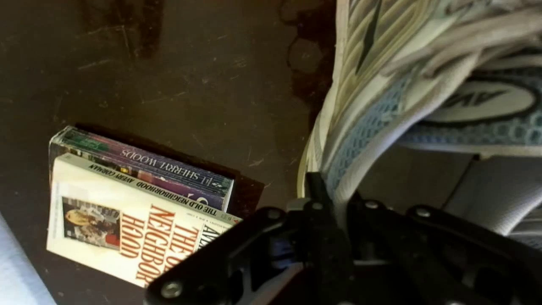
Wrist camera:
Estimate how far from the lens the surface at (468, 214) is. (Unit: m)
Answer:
About 0.157 m from the camera.
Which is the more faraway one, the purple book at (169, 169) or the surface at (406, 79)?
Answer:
The more distant is the purple book at (169, 169).
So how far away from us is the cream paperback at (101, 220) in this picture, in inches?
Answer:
It's 11.2 in away.
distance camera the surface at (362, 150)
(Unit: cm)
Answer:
Looks like 12.4 cm.
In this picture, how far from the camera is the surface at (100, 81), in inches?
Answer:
About 11.2 in.
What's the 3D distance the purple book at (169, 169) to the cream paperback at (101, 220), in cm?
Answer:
About 7.6 cm apart.
